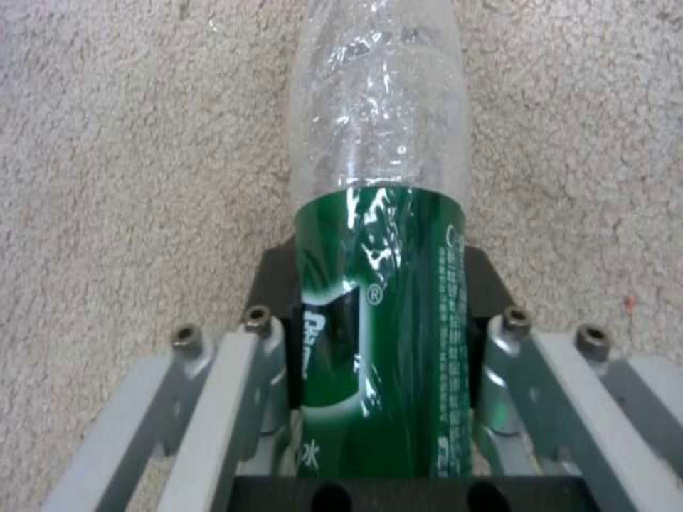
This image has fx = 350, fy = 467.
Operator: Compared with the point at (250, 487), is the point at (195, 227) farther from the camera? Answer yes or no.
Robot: Yes.
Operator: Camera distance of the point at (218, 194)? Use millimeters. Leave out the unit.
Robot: 147
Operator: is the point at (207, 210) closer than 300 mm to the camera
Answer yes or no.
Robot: Yes.
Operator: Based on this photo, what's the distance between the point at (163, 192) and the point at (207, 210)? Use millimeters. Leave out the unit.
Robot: 21
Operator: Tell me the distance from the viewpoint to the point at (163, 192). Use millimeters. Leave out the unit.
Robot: 149
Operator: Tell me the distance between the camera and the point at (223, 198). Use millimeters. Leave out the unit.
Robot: 147
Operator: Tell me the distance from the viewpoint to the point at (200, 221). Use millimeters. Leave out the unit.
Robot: 148
